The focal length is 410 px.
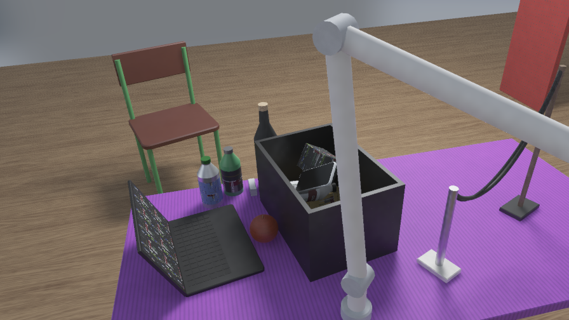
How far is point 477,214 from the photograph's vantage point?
1.233 metres

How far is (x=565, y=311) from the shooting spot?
68.04 inches

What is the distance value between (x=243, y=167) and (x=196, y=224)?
1581 millimetres

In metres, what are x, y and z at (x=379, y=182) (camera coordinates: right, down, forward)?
(0.252, 0.060, 1.100)

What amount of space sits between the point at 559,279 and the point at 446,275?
0.274 meters

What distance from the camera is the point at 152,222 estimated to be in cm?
110.7

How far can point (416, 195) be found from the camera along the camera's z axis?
4.362 feet

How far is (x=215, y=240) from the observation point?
1177mm

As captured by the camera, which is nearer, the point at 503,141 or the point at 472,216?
the point at 472,216

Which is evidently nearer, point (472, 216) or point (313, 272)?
point (313, 272)

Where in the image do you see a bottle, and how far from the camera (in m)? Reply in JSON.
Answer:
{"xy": [209, 184], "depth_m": 1.277}

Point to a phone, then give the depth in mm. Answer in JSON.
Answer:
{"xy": [316, 178], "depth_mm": 1109}

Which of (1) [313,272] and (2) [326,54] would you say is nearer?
(2) [326,54]

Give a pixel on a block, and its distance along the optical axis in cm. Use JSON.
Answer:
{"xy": [252, 187], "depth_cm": 136.2}

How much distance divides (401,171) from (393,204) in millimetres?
455

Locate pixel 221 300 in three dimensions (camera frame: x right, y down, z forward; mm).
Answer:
(-154, 342, 1010)

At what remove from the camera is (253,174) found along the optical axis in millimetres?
2741

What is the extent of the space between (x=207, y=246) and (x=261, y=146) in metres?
0.319

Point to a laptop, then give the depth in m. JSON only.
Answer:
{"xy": [194, 246], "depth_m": 1.161}

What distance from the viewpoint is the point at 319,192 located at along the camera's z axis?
1.195 metres

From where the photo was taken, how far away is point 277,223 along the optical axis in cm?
117.1
